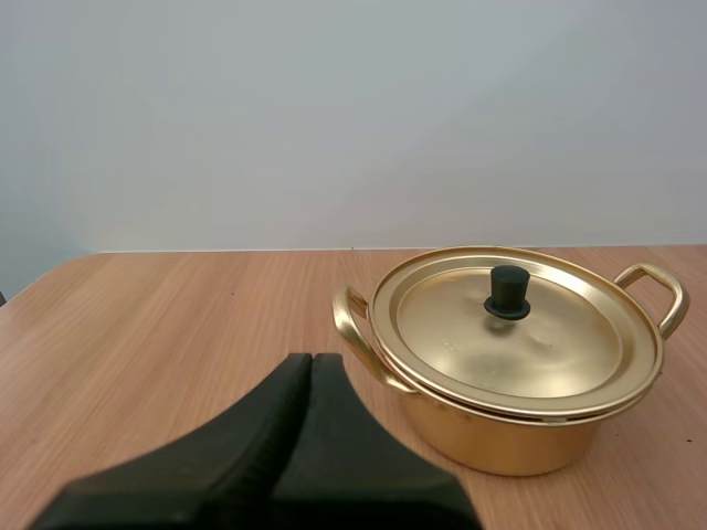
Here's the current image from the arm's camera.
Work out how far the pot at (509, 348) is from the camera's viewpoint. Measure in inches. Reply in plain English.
The pot at (509, 348) has a depth from the camera of 9.4 inches.
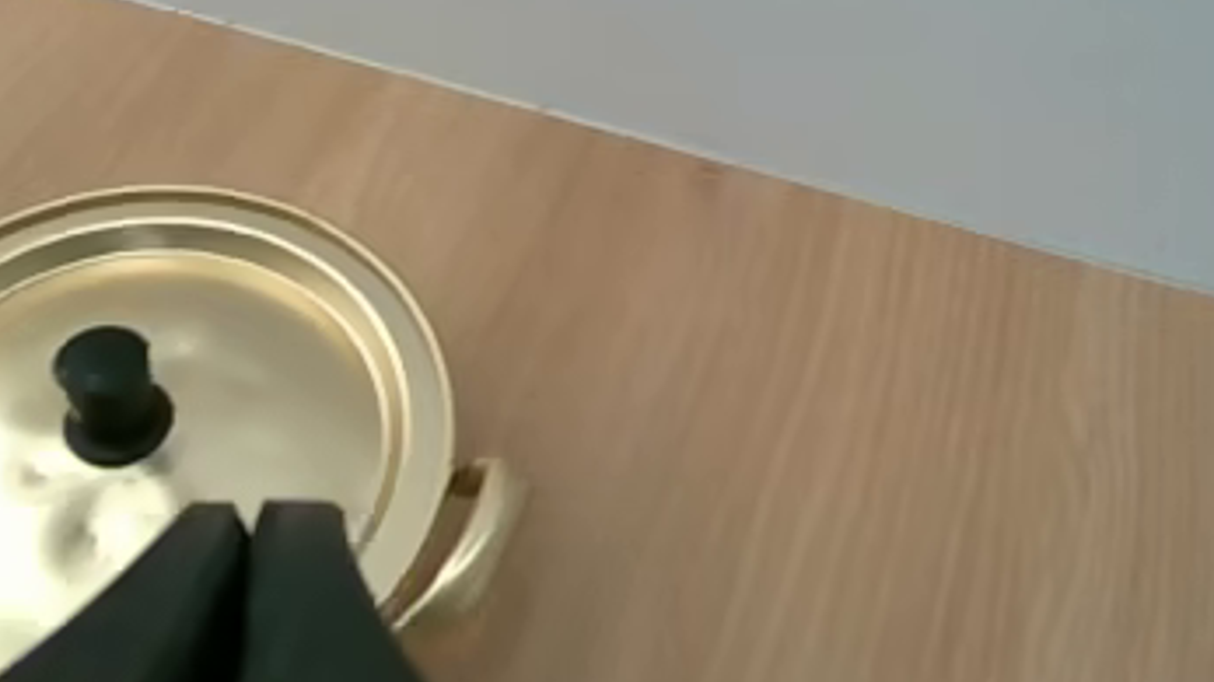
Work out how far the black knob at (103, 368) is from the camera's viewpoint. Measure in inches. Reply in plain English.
The black knob at (103, 368) has a depth from the camera of 12.9 inches.
